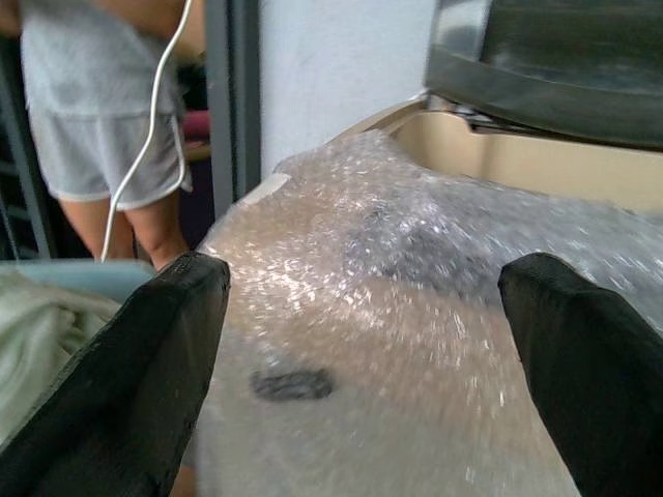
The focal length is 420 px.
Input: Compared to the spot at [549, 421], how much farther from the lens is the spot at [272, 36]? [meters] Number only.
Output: 0.607
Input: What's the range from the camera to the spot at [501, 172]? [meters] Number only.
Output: 0.464
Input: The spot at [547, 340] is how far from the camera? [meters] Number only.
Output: 0.082
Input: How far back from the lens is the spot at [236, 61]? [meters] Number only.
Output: 0.704
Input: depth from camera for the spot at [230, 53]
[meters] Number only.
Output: 0.697
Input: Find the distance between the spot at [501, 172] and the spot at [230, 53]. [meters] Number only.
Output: 0.488
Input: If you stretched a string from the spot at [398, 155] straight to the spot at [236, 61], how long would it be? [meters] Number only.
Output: 0.544
